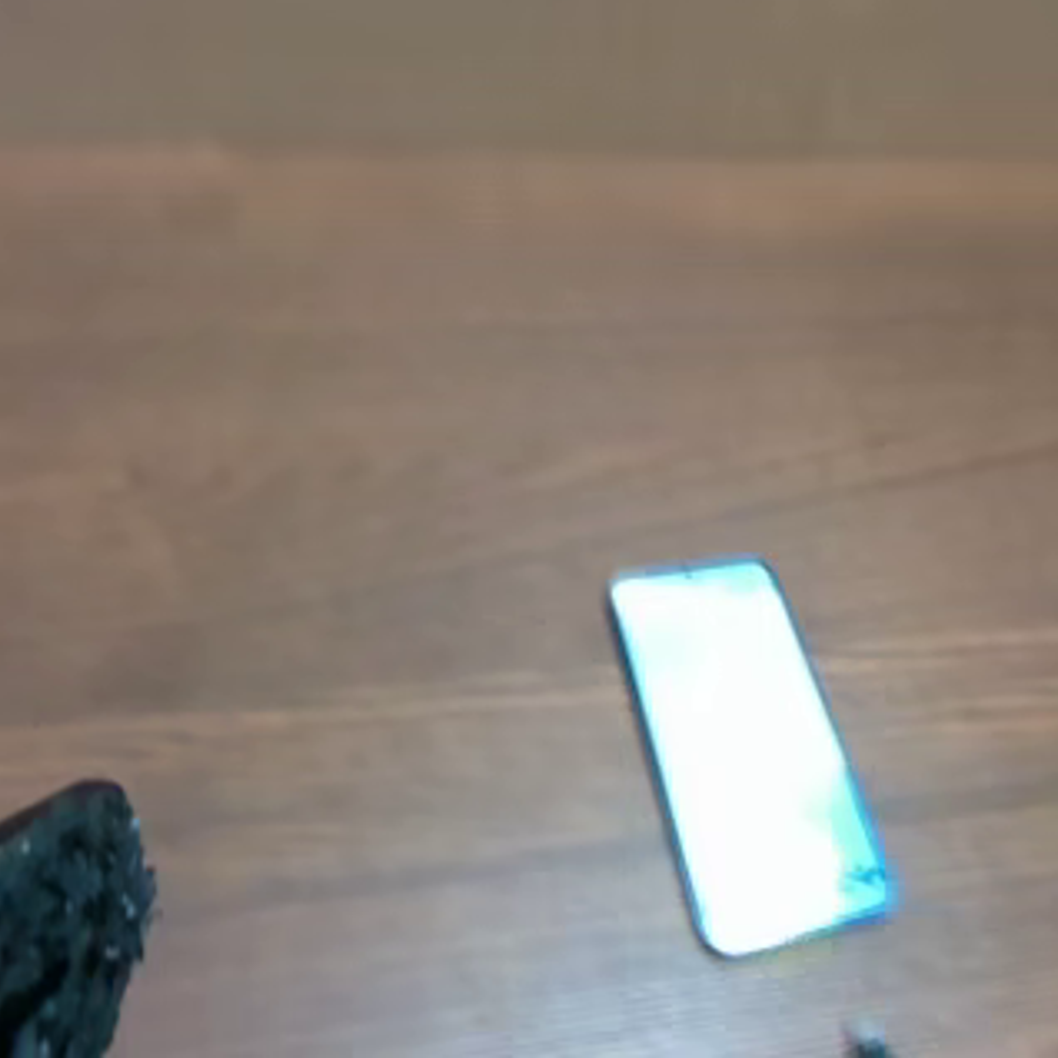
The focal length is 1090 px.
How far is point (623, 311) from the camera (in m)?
0.594
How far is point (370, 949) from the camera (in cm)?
36.6
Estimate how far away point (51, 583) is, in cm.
43.3
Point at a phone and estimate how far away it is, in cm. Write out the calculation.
Position in the image: (756, 786)
Edge pixels: (696, 563), (803, 937)
Apparent size = √((803 - 696)² + (937 - 563)²) = 389 px
True size ≈ 15.9 cm
Depth = focal length · true size / apparent size = 1090 · 15.9 / 389 = 44.6 cm
